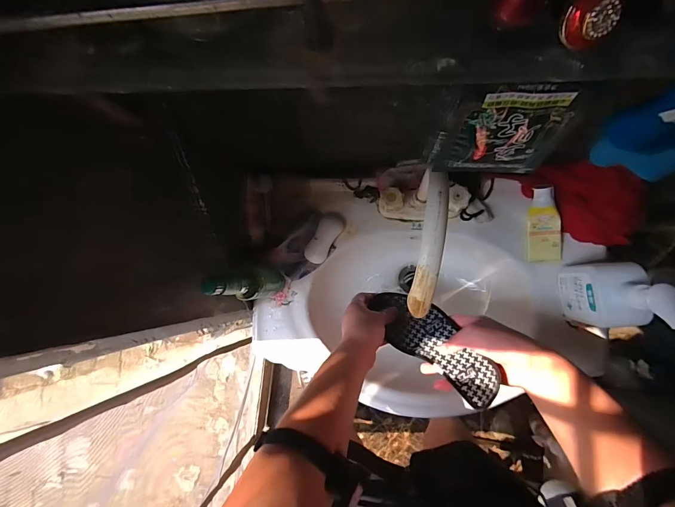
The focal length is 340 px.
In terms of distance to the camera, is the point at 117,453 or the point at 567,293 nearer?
the point at 567,293

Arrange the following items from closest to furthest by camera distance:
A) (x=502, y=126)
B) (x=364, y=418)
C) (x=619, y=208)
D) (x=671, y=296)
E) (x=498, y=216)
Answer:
(x=502, y=126), (x=671, y=296), (x=619, y=208), (x=498, y=216), (x=364, y=418)

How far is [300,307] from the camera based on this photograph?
1.986ft

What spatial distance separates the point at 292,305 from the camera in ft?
1.99

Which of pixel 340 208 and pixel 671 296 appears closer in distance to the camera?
pixel 671 296

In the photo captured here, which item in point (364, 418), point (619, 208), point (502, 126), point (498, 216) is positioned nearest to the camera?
point (502, 126)

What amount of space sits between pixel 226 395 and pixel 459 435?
3.036 ft

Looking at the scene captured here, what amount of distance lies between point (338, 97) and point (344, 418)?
1.227ft

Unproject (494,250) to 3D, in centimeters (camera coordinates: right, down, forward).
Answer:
(27.8, -0.6, 60.7)

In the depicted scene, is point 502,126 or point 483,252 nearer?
point 502,126

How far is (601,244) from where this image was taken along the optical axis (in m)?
0.52

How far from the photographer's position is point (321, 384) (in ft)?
1.36

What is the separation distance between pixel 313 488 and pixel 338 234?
375mm

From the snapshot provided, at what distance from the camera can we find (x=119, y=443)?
4.834ft

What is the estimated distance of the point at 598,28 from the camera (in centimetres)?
11.1

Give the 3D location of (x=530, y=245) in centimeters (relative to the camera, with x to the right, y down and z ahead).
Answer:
(31.0, -1.3, 54.9)

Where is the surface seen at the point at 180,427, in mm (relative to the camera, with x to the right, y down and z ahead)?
(-642, 711, 1400)

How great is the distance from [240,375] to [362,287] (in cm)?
92.9

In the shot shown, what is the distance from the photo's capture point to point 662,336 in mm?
1048

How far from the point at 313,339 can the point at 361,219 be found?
0.733ft

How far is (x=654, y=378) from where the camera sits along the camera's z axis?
104.0cm

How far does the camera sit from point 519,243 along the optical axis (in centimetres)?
57.9

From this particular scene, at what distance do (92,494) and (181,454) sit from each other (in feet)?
1.56
